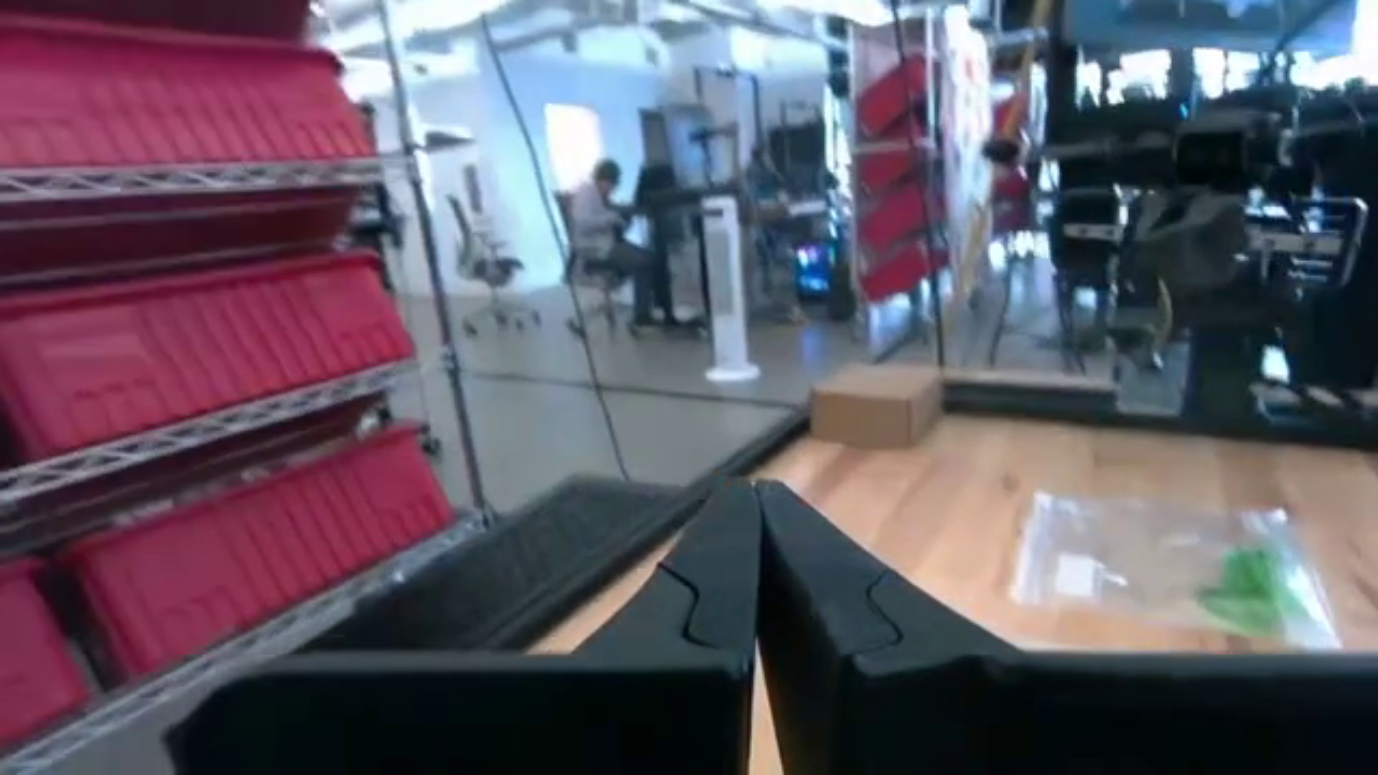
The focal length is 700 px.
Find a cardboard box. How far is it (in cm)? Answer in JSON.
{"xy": [877, 401], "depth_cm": 67.7}
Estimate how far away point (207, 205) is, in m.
0.950
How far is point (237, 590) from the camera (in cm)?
107.0
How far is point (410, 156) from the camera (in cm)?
114.9
